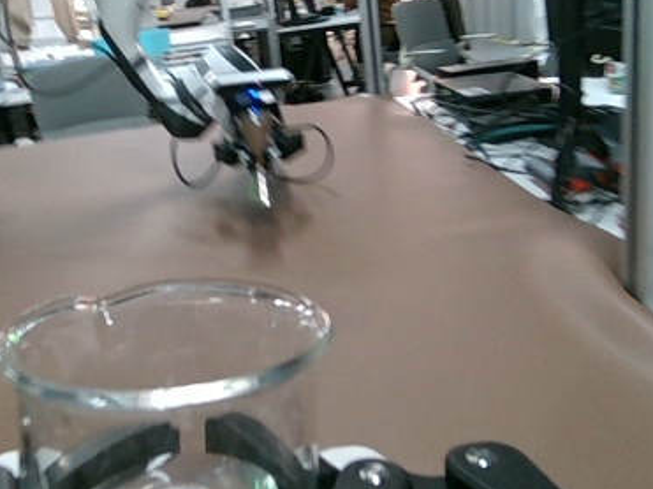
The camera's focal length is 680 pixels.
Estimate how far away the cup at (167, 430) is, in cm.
11.0
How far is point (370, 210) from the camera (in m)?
0.954
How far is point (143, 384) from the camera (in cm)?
13.7
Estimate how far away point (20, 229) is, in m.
1.084
